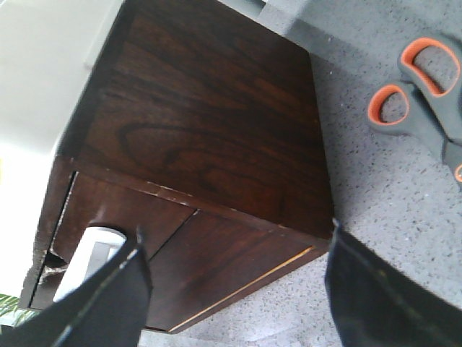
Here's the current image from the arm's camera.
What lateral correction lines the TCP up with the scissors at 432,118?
12.7 cm right, roughly.
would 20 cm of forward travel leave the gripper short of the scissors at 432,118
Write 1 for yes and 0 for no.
0
